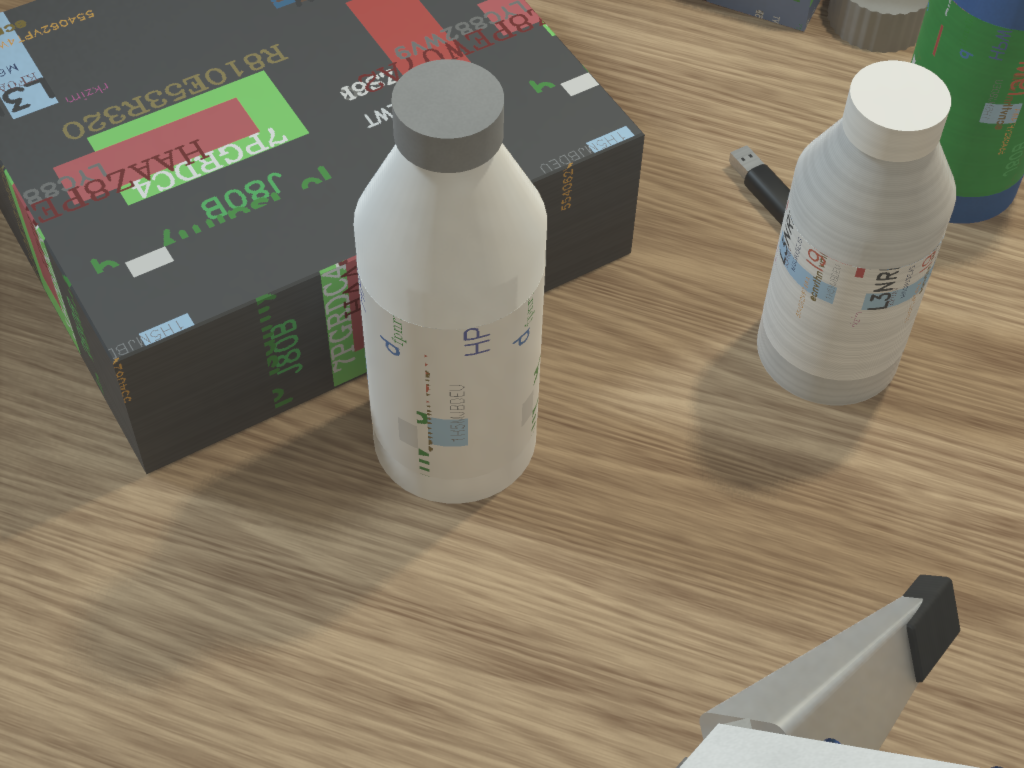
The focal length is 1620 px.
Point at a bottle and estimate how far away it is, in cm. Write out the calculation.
Location: (451, 290)
Opposite edges: (358, 281), (544, 281)
Span in pixels = 544 - 358 = 186 px
Actual span: about 5.4 cm
Distance = focal length * actual span / span in pixels = 1620 * 5.4 / 186 = 47.0 cm
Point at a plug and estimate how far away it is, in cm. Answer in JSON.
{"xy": [761, 181], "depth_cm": 61.8}
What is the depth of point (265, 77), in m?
0.569
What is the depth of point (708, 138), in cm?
64.5
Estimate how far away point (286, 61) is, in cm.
57.4
